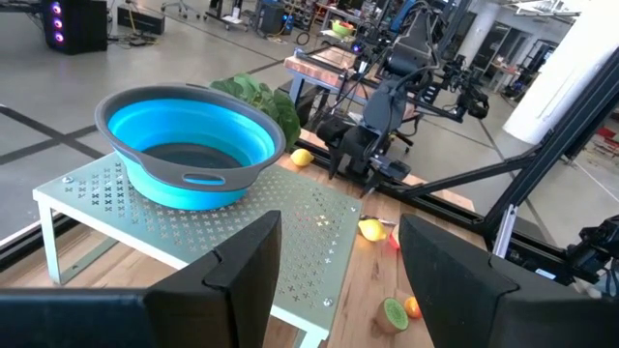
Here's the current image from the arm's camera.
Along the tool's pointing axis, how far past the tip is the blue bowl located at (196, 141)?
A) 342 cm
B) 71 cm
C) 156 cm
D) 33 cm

D

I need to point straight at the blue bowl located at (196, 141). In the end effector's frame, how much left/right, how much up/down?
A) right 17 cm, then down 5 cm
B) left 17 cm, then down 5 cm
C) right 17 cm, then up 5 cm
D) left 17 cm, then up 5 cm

B

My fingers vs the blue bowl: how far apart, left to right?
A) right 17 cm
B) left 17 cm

B

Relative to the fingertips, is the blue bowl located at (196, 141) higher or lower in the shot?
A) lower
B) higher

B

